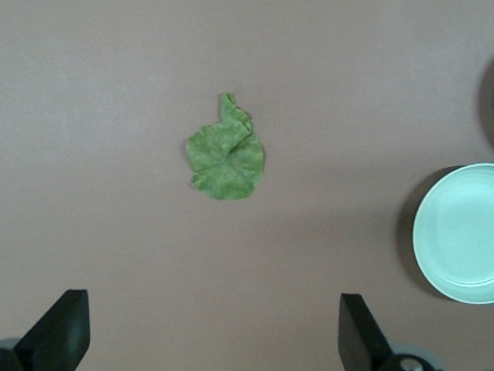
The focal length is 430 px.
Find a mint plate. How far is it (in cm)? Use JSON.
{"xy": [483, 232], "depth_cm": 60.5}
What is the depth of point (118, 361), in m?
0.60
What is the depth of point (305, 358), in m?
0.61
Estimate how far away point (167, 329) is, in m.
0.60
